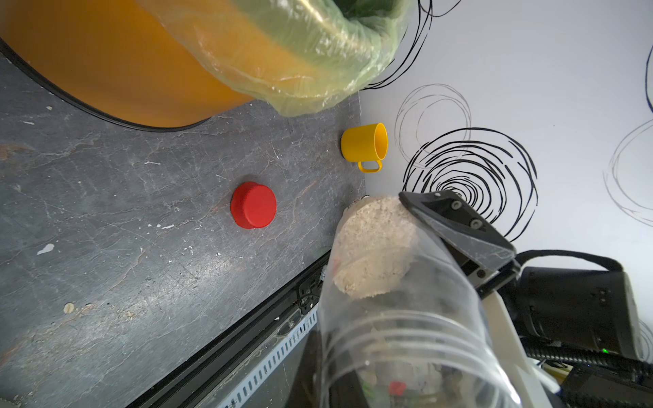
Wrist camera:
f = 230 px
What is the distance between the camera and the spot at pixel 155,63? No need to be exact. 139 millimetres
How far from the camera would you say the spot at pixel 171,362 is? No need to be exact. 296 millimetres
How far is the spot at pixel 169,284 from where the picture was taken? No need to be exact. 290 millimetres
The spot at pixel 179,80 is further than the spot at pixel 130,48 by how much? No need to be exact. 23 millimetres
